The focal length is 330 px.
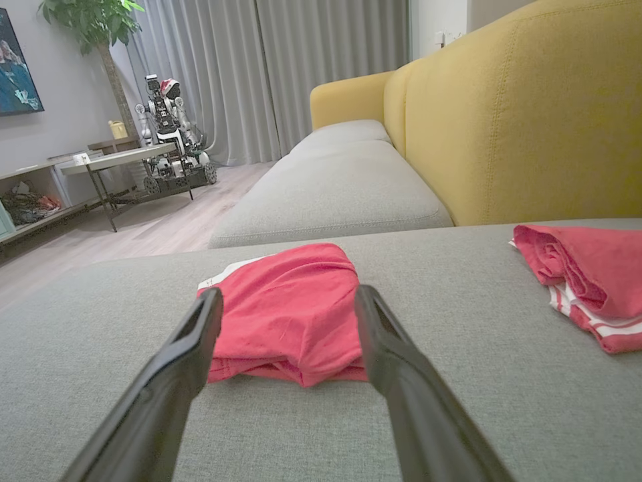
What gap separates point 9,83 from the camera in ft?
7.276

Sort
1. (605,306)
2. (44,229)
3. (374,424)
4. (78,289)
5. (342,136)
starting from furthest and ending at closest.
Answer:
(44,229) → (342,136) → (78,289) → (605,306) → (374,424)

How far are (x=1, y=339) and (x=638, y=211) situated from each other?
1027mm

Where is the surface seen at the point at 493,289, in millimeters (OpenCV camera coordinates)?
(173, 50, 350)

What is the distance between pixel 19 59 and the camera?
2.313 metres

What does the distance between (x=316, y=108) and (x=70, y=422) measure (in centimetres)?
307.4

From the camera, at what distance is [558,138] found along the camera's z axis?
58.2 centimetres

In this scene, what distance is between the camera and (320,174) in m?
1.030

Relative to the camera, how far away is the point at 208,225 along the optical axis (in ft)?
6.615

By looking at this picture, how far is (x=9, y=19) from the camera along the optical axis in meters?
2.260

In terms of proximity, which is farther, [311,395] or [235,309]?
[235,309]

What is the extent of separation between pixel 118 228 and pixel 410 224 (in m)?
2.244

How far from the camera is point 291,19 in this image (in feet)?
11.671

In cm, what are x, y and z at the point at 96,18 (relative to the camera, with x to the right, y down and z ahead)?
(-206.8, -206.9, 292.3)

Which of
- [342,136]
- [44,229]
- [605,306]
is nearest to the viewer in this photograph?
[605,306]

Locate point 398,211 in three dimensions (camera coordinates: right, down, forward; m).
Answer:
(0.164, -0.061, 0.740)

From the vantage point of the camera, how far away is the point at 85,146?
9.718 feet

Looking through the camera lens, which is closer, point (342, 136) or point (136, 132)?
point (342, 136)

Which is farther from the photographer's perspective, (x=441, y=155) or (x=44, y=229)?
(x=44, y=229)

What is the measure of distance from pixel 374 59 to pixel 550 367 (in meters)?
3.941

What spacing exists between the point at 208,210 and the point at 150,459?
7.942ft

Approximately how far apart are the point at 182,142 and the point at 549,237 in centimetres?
320.8

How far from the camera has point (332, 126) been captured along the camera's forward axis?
2.781 m
